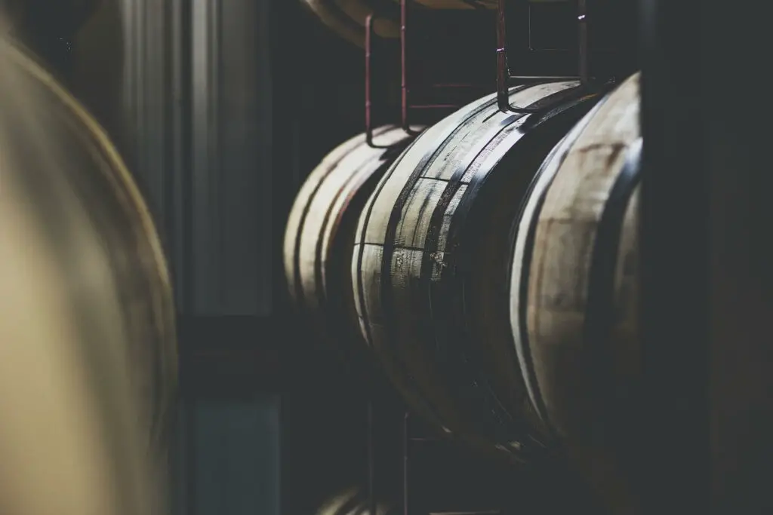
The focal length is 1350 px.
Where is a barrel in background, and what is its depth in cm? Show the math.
Location: (457, 266)
Endpoints: (438, 430), (481, 99)
Span in pixels = √((481 − 438)² + (430 − 99)²) = 334 px
True span ≈ 60.0 cm
Distance from the camera = focal length × true span ÷ span in pixels = 1350 × 60.0 ÷ 334 = 242.5 cm
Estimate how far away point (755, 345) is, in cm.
154.1
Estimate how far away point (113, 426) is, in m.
1.627
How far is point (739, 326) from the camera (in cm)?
154.5
